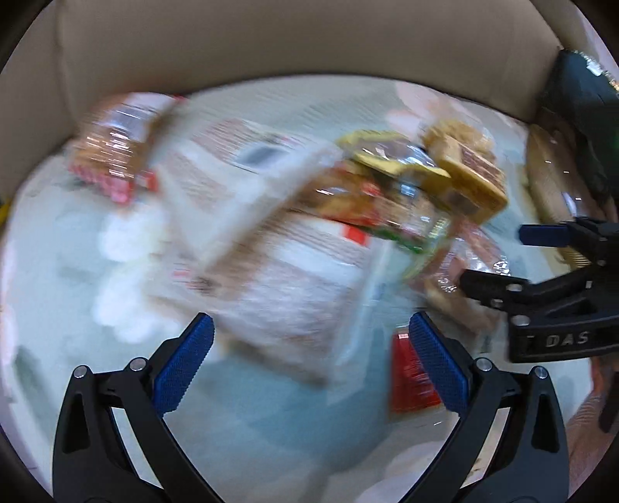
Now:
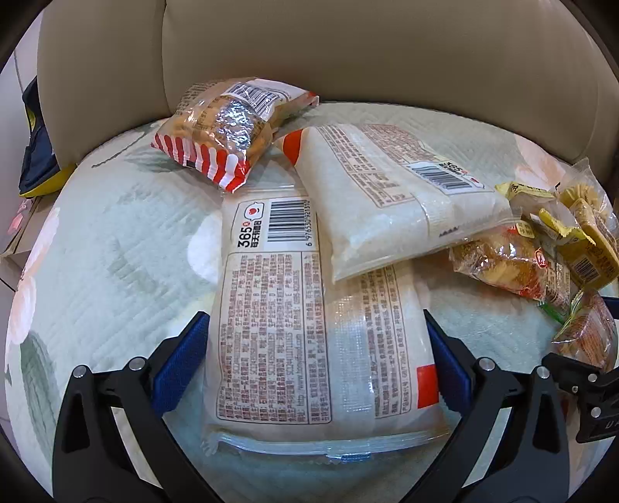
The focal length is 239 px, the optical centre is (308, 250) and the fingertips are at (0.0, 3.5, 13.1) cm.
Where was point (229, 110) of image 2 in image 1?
[110, 137]
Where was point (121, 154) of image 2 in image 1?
[47, 180]
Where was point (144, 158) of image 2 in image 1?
[66, 180]
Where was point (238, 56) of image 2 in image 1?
[119, 74]
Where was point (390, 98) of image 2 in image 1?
[255, 74]
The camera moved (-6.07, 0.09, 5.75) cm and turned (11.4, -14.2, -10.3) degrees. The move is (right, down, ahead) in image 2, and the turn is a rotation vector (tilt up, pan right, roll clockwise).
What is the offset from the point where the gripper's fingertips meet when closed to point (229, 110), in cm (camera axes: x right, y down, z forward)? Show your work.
Same point in image 1: (110, 137)
Lens distortion: too large to triangulate
Depth ≈ 13.9 cm
Right of the camera ≈ -5.5 cm
Down from the camera ≈ -9.8 cm
From the fingertips = (right, down, depth) - fingertips = (-5.5, -9.8, 13.9) - (0.0, 3.5, 13.1) = (-5.5, -13.3, 0.8) cm
Is that point where the fingertips would close? no
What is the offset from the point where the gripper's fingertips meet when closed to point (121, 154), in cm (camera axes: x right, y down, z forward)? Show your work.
Same point in image 1: (47, 180)
Lens distortion: too large to triangulate
Depth ≈ 19.4 cm
Right of the camera ≈ -21.4 cm
Down from the camera ≈ -11.0 cm
From the fingertips = (right, down, depth) - fingertips = (-21.4, -11.0, 19.4) - (0.0, 3.5, 13.1) = (-21.4, -14.5, 6.3) cm
Is that point where the fingertips would close? no
